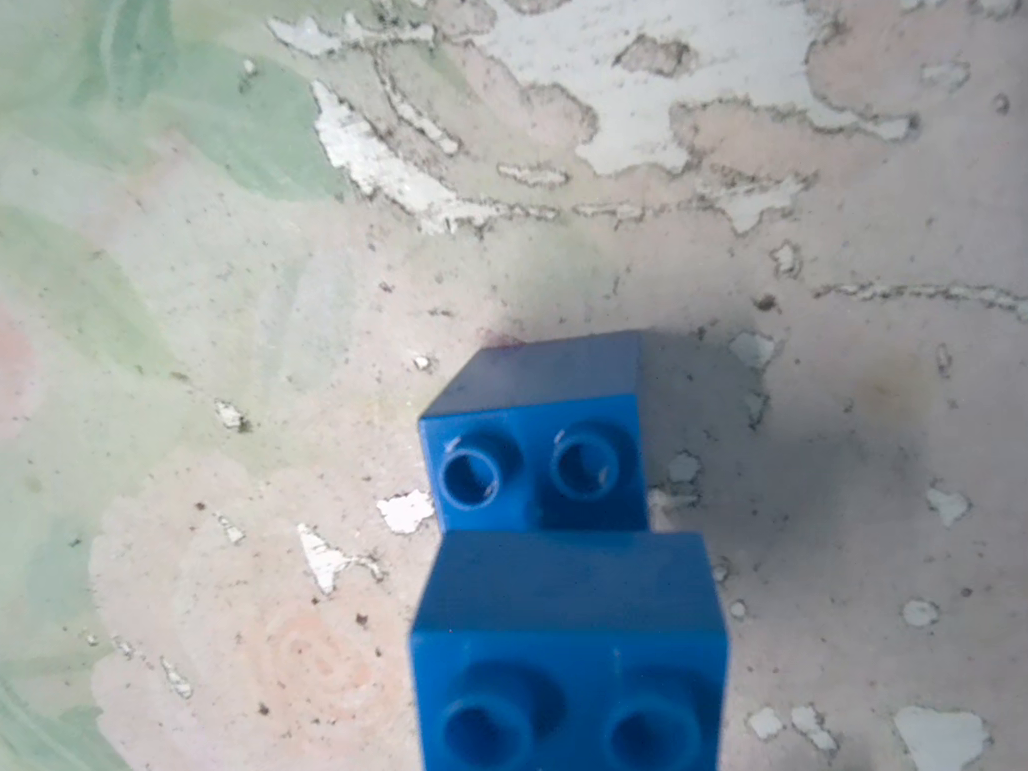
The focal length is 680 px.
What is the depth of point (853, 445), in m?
0.130
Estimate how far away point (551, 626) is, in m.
0.070
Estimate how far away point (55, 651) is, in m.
0.169
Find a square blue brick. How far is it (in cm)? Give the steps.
Pixel: (566, 636)
Opposite edges: (425, 764), (716, 764)
Span in the image = 716 − 425 = 291 px
Actual span ≈ 3.1 cm
Distance from the camera = focal length × actual span / span in the image = 680 × 3.1 / 291 = 7.2 cm
